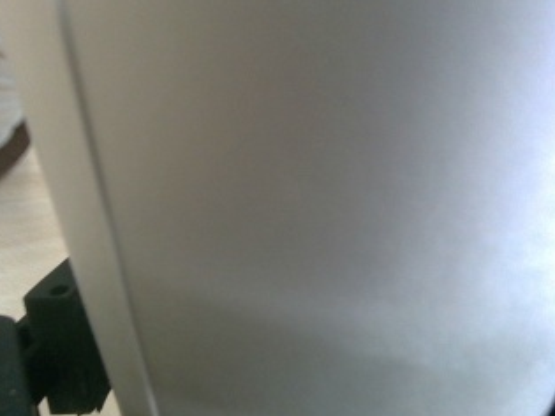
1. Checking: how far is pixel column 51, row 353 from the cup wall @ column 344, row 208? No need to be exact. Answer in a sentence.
The real-world distance between pixel column 51, row 353 and the cup wall @ column 344, row 208 is approximately 6 centimetres.
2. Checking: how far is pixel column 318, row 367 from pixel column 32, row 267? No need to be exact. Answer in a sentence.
The real-world distance between pixel column 318, row 367 and pixel column 32, row 267 is approximately 15 centimetres.
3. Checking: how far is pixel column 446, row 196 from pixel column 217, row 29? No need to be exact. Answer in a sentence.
The real-world distance between pixel column 446, row 196 and pixel column 217, row 29 is approximately 3 centimetres.
